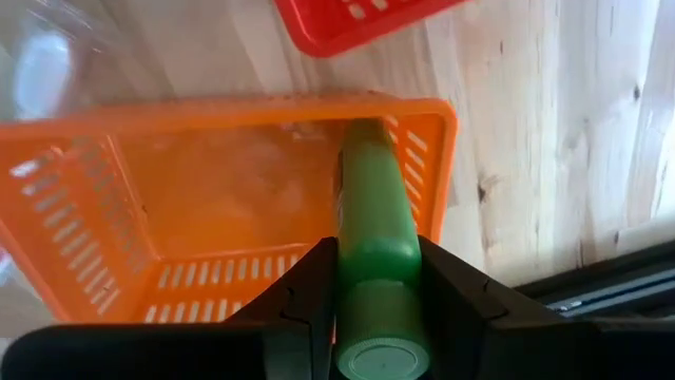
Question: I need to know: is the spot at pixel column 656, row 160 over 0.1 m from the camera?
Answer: Yes.

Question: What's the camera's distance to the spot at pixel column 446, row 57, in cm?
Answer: 15.4 cm.

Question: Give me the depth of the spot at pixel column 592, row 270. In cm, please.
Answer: 23.9 cm.

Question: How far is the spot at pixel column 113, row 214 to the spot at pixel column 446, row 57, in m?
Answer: 0.170 m.

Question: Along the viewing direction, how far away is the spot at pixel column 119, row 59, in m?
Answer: 0.139 m.

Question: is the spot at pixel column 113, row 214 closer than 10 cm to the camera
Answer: No.

